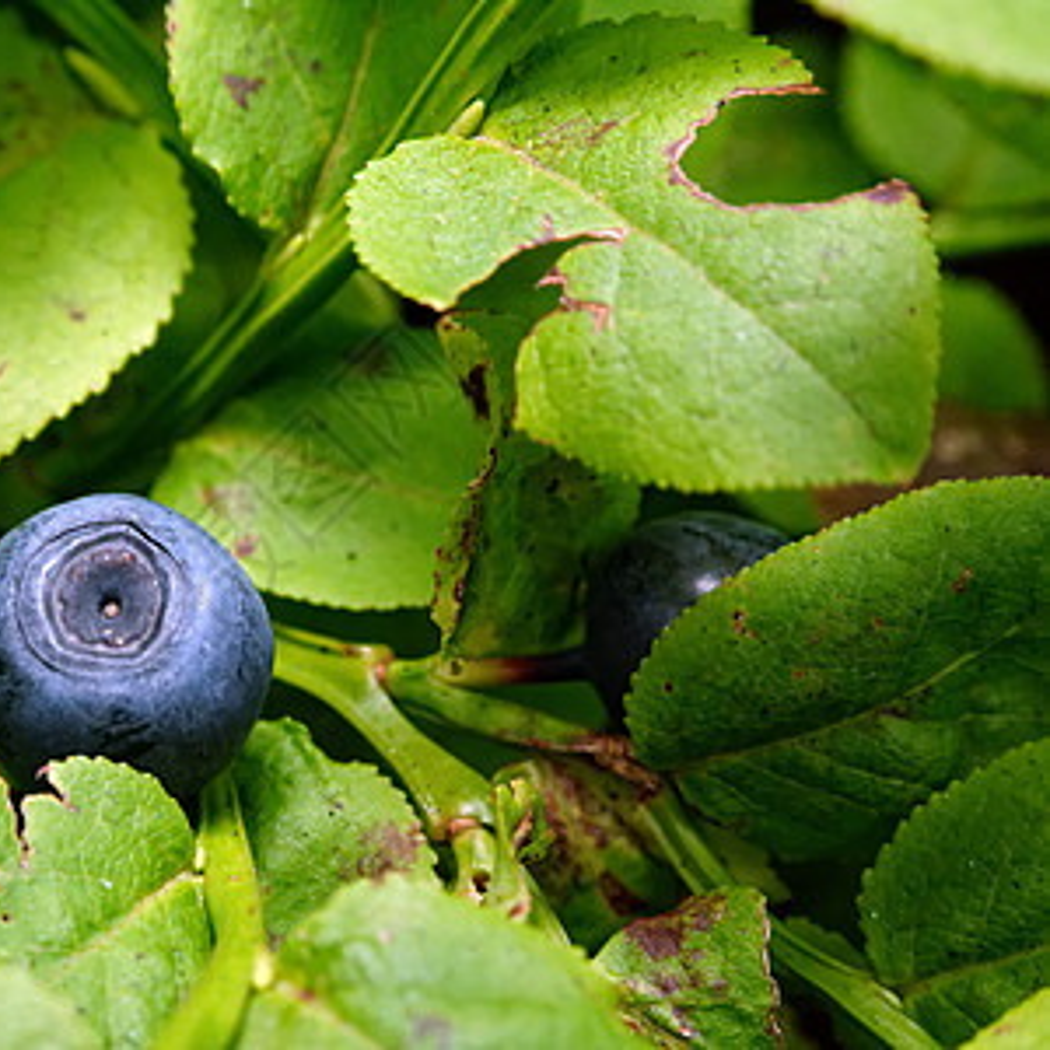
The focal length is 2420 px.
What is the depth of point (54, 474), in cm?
7.5
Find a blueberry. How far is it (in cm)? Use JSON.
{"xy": [113, 645], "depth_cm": 6.1}
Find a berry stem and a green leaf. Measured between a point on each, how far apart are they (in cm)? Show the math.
Berry stem: pixel (418, 771), depth ≈ 6.7 cm
Green leaf: pixel (673, 271), depth ≈ 5.9 cm
Gap across the image ≈ 1.4 cm
Depth gap = 6.7 - 5.9 = 0.8 cm
Straight-line distance = sqrt(gap across the image^2 + depth gap^2) = sqrt(1.4^2 + 0.8^2) = 1.6 cm
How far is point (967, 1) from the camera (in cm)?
5.5
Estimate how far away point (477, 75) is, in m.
0.07
